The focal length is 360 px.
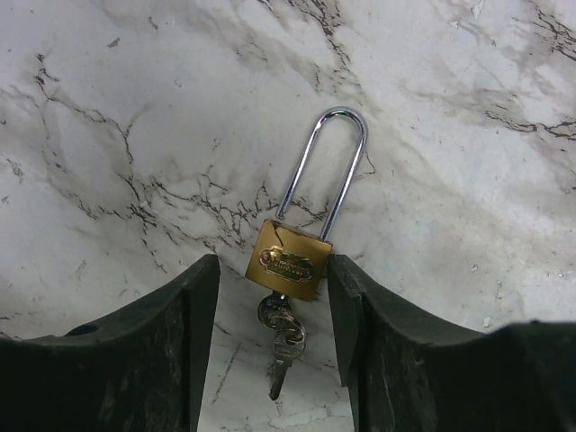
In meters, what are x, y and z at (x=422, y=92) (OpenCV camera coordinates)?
(0.055, -0.052, 0.145)

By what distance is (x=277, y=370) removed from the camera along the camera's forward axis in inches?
6.18

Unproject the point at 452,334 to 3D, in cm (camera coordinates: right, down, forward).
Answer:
(3.1, 2.2, 6.7)

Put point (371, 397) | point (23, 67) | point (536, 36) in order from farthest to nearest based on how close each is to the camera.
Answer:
point (23, 67)
point (536, 36)
point (371, 397)

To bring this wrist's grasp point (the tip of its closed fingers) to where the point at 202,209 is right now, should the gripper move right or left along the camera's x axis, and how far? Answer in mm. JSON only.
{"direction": "left", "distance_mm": 31}

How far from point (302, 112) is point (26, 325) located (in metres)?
0.164

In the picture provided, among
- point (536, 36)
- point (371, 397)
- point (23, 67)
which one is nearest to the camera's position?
point (371, 397)

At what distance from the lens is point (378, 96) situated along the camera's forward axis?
147 millimetres

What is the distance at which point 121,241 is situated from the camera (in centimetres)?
16.1

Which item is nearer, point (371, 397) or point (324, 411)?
point (371, 397)

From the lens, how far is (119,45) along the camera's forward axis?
0.510 ft

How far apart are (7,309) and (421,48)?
0.728 ft

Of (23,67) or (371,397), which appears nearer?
(371,397)

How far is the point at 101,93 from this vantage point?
0.157m

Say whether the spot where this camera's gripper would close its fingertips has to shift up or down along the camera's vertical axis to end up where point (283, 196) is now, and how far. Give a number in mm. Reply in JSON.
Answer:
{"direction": "up", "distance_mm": 27}

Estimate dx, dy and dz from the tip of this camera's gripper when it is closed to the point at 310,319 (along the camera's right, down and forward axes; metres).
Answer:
(0.016, 0.026, 0.006)

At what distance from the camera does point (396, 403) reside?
67 mm

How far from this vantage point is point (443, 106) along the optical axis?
0.475ft

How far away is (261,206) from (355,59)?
7.3 cm

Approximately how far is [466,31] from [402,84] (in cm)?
3.3

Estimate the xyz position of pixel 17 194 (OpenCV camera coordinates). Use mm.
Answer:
(-128, -11, 164)

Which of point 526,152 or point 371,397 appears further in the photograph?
point 526,152

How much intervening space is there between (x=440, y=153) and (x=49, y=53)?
17.8 centimetres

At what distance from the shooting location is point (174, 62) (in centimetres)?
15.4

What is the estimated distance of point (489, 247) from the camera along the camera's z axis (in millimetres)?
146

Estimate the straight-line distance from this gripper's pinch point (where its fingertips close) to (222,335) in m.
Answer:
0.043

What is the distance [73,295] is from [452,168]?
0.179 metres
